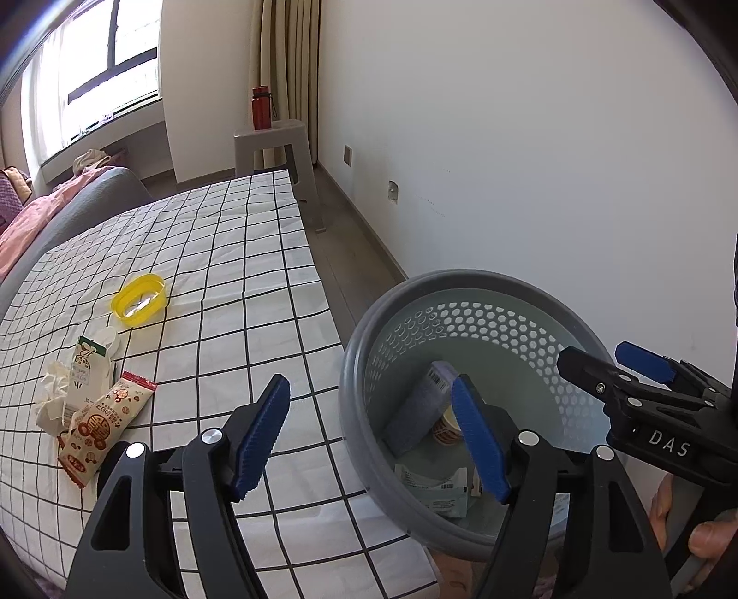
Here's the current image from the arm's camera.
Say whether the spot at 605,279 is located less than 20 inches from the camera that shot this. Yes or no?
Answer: yes
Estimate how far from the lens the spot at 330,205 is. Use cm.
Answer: From the viewpoint of this photo, the spot at 330,205 is 134.2 centimetres away.
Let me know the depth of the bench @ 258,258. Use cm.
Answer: Along the camera's viewing axis, the bench @ 258,258 is 30.9 centimetres out.
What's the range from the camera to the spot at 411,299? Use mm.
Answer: In camera coordinates, the spot at 411,299 has a depth of 258 millimetres.
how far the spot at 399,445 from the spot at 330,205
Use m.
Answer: From the spot at 399,445 to the spot at 330,205 it is 1.240 metres.
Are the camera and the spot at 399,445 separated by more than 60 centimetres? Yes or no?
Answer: no
